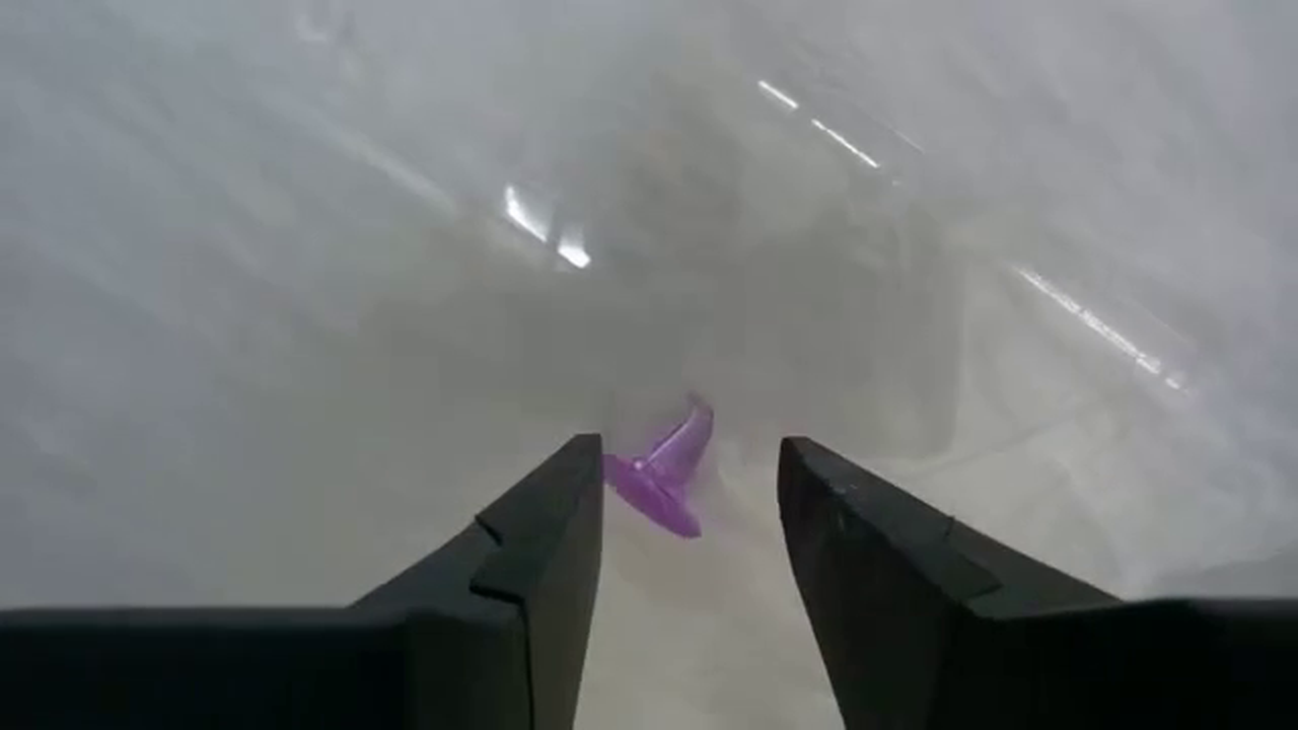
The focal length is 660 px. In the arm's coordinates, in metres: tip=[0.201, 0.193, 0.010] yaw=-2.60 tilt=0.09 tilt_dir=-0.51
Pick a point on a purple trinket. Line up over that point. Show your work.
Purple trinket: pixel (666, 481)
Spot straight below the gripper: (703, 447)
Error right in the picture ≈ -0.007 m
Error up in the picture ≈ -0.008 m
Picture right, in the arm's axes = (cos(yaw), sin(yaw)) = (cos(-2.60), sin(-2.60)) = (-0.857, -0.516)
Picture up, in the arm's axes = (-sin(yaw), cos(yaw)) = (0.516, -0.857)
Move = error right × picture right + error up × picture up = -0.007 × (-0.857, -0.516) + (-0.008) × (0.516, -0.857) = (0.002, 0.010) m
Goal = tip + move = (0.201, 0.193) + (0.002, 0.010) = (0.203, 0.203) m
Length of the move = √(0.002² + 0.010²) = 0.010 m
Already lined up (within 0.02 m)? 0.010 < 0.02, so yes
